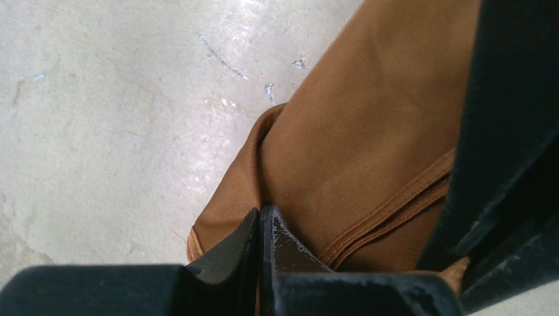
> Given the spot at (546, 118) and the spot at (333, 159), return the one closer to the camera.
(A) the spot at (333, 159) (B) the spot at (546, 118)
B
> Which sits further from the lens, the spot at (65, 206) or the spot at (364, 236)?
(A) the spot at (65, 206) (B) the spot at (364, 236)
A
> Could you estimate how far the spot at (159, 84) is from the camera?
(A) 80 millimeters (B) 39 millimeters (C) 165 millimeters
C
